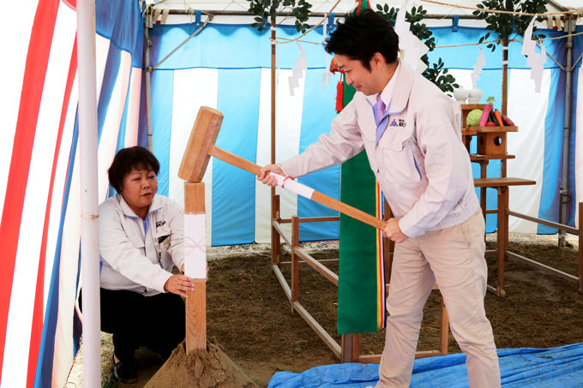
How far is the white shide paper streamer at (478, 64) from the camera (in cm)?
413.7
